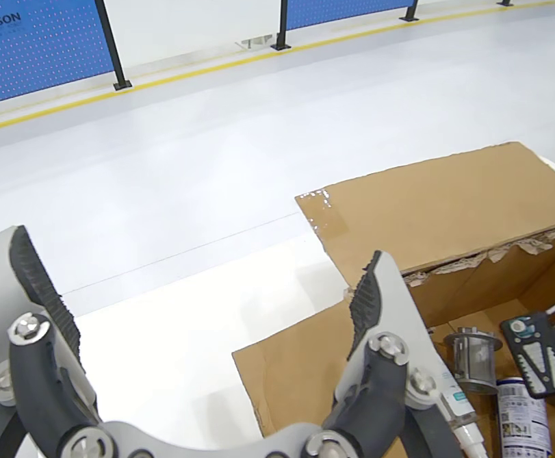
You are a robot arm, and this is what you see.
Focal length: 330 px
Query: The box at (430, 193) — depth?
Result: about 0.4 m
Query: What's the range from the camera to pixel (295, 91)?
Result: about 2.4 m
Query: How far away from the viewer does pixel (294, 61) sit?
Result: about 2.8 m
Query: What's farther from the viewpoint: pixel (328, 272) or the spray can at (523, 424)?
Result: pixel (328, 272)
